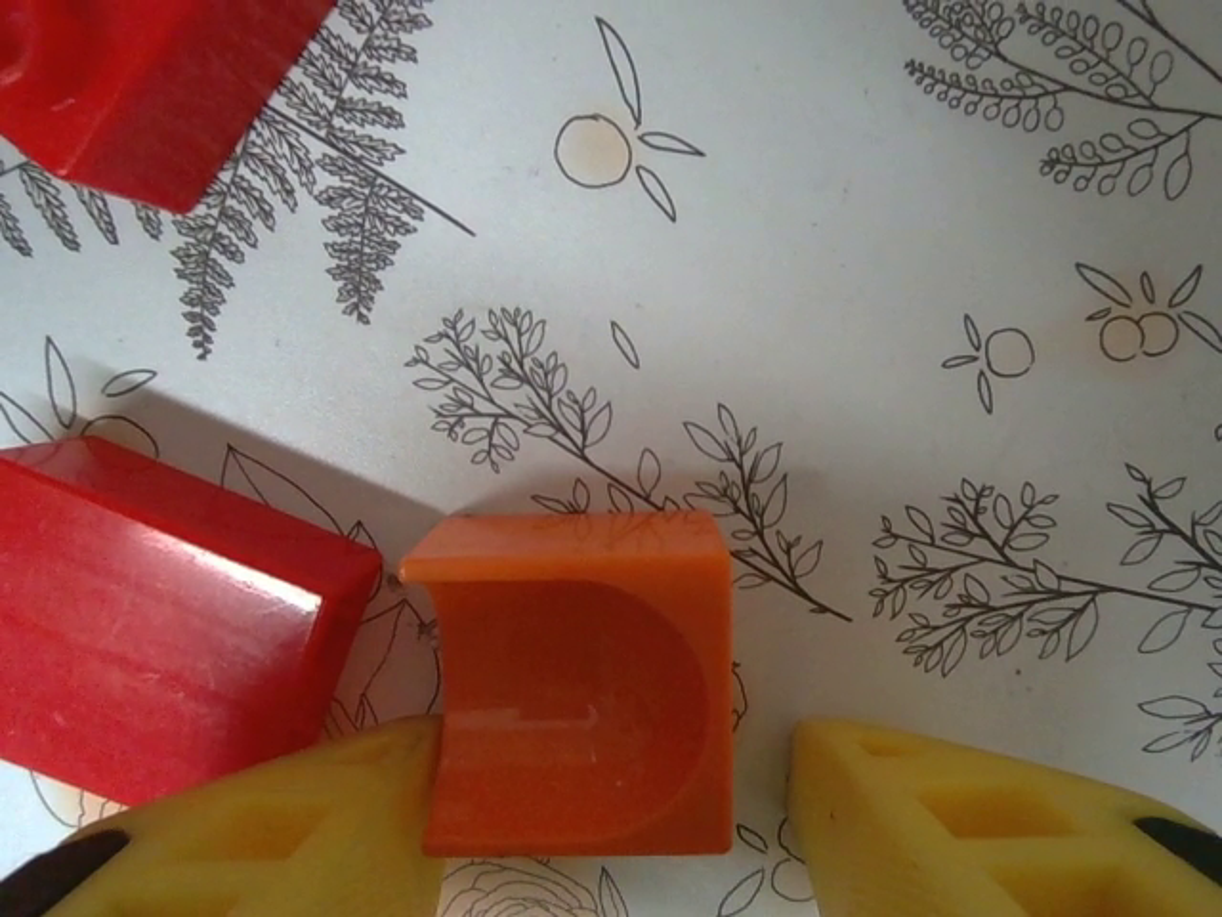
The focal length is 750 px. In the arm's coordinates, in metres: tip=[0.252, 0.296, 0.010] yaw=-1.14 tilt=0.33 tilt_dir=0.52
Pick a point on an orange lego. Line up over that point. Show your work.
Orange lego: pixel (587, 746)
Going straight down, the gripper lands at: (626, 742)
Offset right in the picture ≈ -0.004 m
Offset up in the picture ≈ 0.007 m
Picture right, in the arm's axes = (cos(yaw), sin(yaw)) = (cos(-1.14), sin(-1.14)) = (0.418, -0.909)
Picture up, in the arm's axes = (-sin(yaw), cos(yaw)) = (0.909, 0.418)
Move = offset right × picture right + offset up × picture up = -0.004 × (0.418, -0.909) + 0.007 × (0.909, 0.418) = (0.005, 0.007) m
New position = tip + move = (0.252, 0.296) + (0.005, 0.007) = (0.257, 0.303) m
Length of the move = √(0.005² + 0.007²) = 0.009 m
Lined up to begin with (within 0.02 m)? 0.009 < 0.02, so yes
